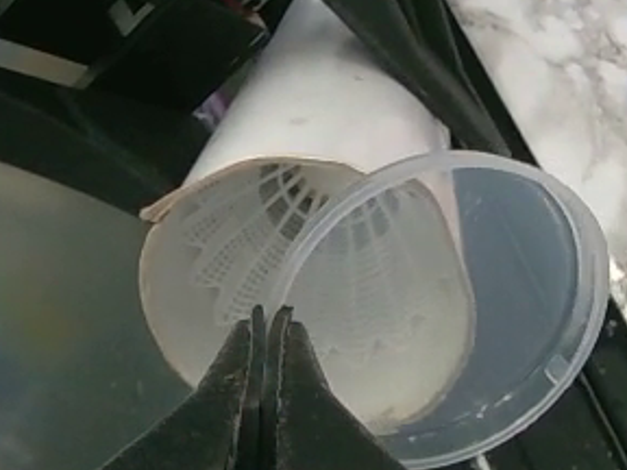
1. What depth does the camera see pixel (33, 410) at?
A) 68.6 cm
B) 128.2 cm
A
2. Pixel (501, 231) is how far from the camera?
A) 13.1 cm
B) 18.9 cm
B
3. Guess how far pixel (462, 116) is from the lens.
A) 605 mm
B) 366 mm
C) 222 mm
C
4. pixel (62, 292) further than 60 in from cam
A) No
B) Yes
A
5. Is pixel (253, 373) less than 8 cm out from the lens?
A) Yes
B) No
B
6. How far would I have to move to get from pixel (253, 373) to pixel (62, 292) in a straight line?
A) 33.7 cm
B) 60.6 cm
B
